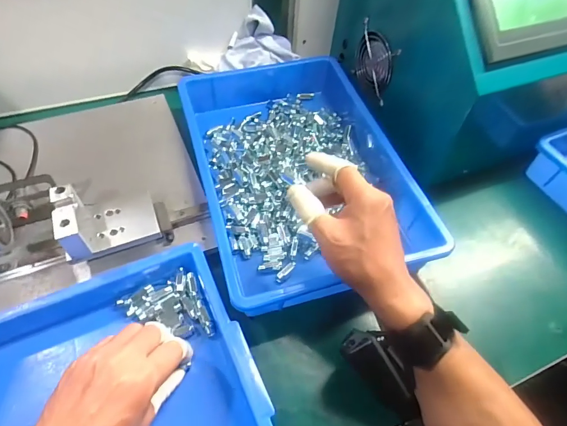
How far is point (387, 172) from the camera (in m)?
0.458
